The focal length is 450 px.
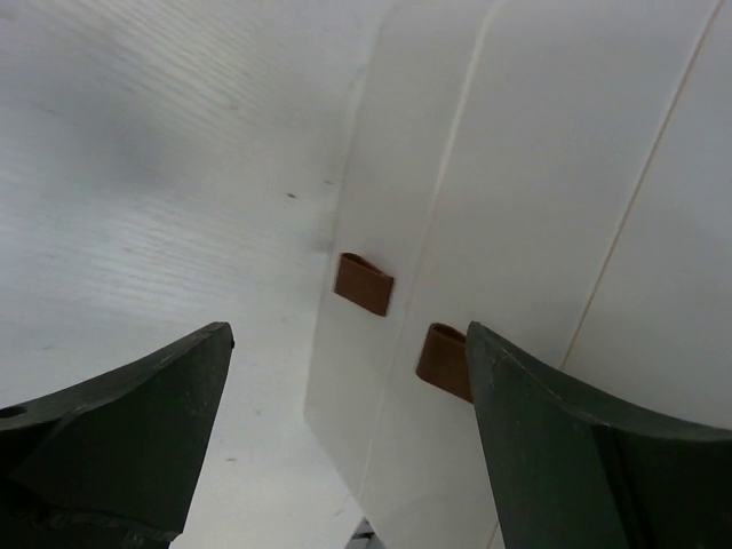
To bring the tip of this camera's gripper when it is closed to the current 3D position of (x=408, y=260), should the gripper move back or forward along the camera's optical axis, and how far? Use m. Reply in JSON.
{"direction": "forward", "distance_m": 0.046}

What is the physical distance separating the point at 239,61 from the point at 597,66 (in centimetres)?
14.8

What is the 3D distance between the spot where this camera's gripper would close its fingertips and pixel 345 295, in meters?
0.08

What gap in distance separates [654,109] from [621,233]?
0.03m

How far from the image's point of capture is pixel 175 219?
0.702ft

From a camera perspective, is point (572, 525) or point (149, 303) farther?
point (149, 303)

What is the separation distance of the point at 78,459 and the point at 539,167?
0.14 metres

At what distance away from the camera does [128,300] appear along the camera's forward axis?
219 mm

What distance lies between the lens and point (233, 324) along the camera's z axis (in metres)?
0.25

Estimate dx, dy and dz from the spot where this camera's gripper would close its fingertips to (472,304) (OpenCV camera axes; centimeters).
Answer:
(4.5, -0.8, 1.4)

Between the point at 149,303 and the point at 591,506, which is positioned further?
the point at 149,303

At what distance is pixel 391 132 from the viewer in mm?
207

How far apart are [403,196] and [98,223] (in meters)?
0.14

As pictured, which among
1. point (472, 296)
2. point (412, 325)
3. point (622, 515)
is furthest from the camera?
point (412, 325)

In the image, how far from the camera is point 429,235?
7.23 inches

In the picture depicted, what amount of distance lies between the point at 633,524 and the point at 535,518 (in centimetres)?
3.1

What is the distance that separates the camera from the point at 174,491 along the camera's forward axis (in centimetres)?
10.7

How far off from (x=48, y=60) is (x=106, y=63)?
0.02 metres

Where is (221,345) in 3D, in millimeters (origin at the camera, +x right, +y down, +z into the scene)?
(-46, 20, 140)

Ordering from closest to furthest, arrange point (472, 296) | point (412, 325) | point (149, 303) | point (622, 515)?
point (622, 515)
point (472, 296)
point (412, 325)
point (149, 303)

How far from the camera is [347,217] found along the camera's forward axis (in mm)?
241

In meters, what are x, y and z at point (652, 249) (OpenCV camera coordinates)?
(0.073, -0.008, 0.113)

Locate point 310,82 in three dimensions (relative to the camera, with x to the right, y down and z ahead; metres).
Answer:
(-0.027, -0.097, 0.217)

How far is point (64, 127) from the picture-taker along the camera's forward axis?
0.590ft

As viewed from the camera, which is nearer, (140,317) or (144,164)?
(144,164)

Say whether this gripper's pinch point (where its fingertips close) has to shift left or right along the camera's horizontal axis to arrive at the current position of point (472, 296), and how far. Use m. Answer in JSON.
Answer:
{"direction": "right", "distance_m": 0.045}

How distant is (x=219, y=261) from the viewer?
9.15 inches
